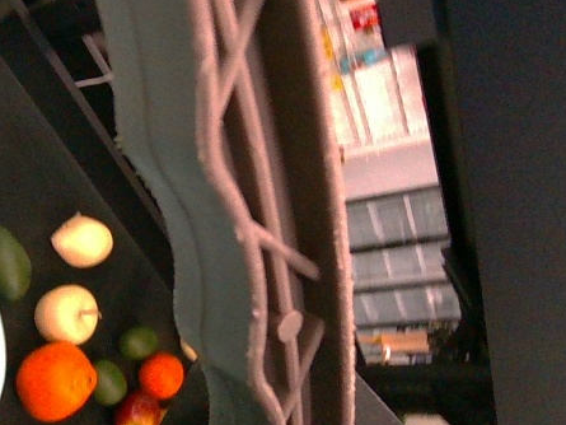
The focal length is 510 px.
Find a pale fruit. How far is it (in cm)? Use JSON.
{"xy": [68, 313], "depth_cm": 68.7}
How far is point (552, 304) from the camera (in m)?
0.346
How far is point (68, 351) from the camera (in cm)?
66.3
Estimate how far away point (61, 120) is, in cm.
78.3
